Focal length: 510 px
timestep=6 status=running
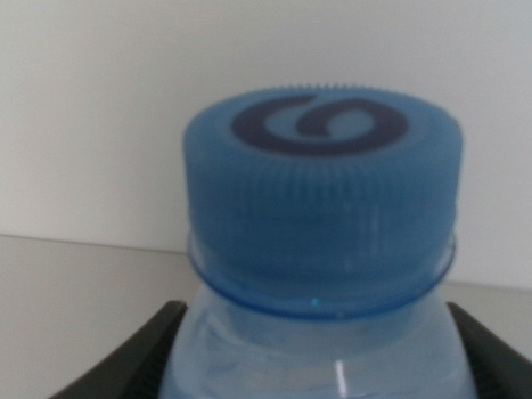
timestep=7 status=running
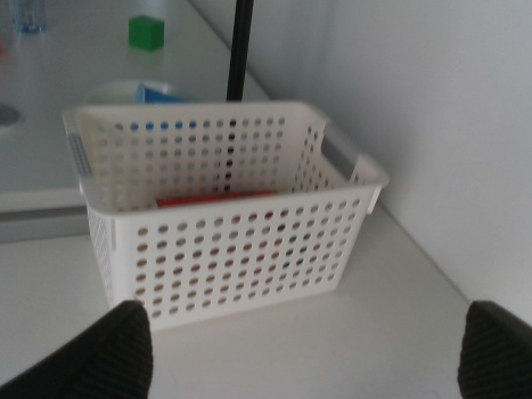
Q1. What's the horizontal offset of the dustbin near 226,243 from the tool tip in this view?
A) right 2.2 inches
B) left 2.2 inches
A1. B

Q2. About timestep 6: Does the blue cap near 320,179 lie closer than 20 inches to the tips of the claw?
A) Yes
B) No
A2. A

